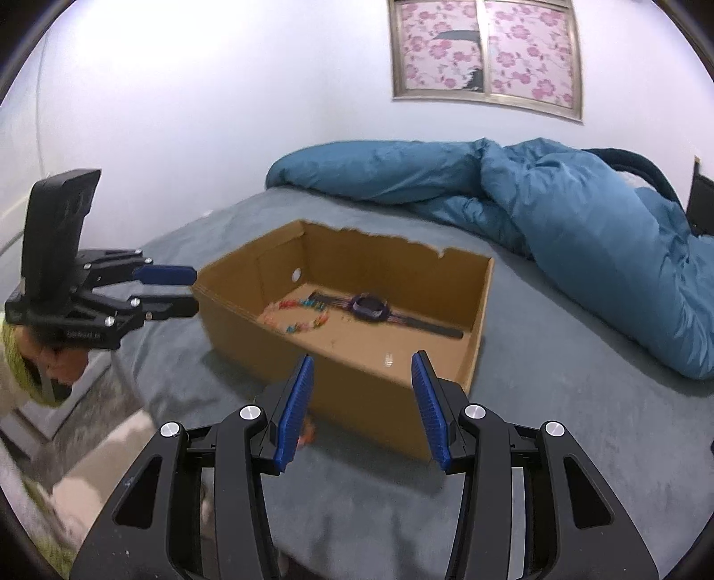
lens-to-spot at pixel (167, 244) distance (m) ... 0.591
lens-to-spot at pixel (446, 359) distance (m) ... 0.319
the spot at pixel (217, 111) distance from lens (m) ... 1.220
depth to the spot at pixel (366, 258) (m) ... 0.388
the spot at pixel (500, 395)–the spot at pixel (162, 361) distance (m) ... 0.432
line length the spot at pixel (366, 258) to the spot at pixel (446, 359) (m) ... 0.178
